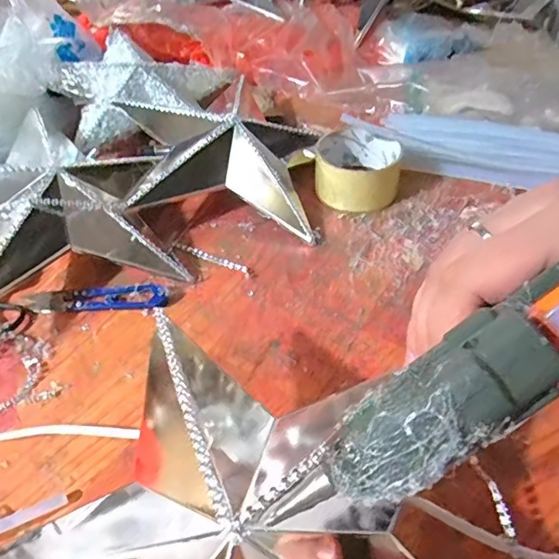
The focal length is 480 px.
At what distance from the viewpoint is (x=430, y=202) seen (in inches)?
18.02

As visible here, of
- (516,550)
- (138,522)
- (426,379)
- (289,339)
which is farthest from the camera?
(289,339)

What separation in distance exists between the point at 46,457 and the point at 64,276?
0.542 ft

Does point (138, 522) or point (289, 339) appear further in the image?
point (289, 339)

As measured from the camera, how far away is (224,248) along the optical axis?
1.399 feet

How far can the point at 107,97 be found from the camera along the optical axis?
1.683 ft

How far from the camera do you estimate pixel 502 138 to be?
50.6 centimetres

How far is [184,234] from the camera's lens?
0.436 metres

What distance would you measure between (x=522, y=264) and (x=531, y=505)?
18.1 cm

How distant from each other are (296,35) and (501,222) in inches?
21.79

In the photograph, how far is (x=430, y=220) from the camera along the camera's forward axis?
438 mm

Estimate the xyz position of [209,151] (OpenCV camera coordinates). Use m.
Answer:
(-0.068, -0.124, 0.470)

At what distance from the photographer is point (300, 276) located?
40.0 centimetres

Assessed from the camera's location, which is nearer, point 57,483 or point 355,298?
point 57,483

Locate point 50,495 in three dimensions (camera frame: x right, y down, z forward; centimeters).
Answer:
(-13.5, 12.7, 28.5)

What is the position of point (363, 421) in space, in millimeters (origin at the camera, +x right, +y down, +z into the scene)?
(24, 41, 139)

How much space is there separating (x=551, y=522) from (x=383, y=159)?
339 millimetres

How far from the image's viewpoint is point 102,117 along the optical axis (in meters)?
0.496

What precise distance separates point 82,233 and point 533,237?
335mm

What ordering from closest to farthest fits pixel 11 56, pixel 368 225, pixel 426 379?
1. pixel 426 379
2. pixel 368 225
3. pixel 11 56

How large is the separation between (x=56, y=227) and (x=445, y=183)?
0.358 metres

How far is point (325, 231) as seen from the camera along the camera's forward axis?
439 mm

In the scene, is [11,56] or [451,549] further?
[11,56]
